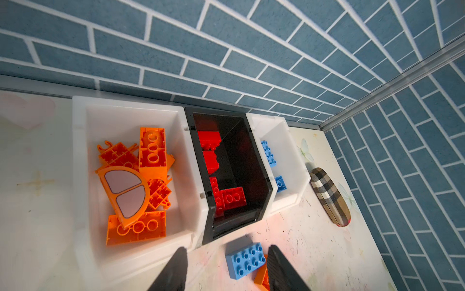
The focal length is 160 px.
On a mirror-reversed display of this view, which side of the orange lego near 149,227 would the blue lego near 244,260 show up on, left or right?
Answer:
left
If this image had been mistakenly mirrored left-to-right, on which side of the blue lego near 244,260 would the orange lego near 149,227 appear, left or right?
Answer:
right
